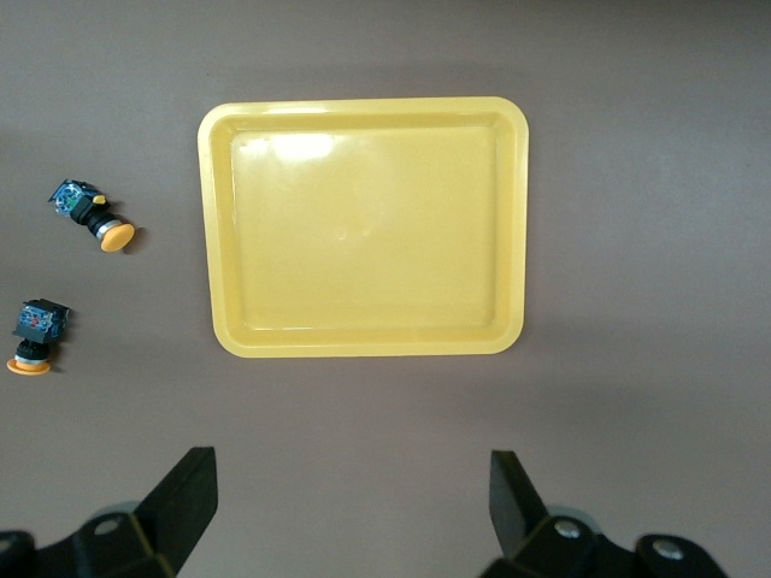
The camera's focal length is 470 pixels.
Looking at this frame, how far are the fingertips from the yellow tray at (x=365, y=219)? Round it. 37 centimetres.
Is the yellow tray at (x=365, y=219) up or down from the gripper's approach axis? Up.
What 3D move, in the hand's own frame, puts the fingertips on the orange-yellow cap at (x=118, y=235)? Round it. 27 centimetres left; 8 centimetres up; 34 centimetres forward.
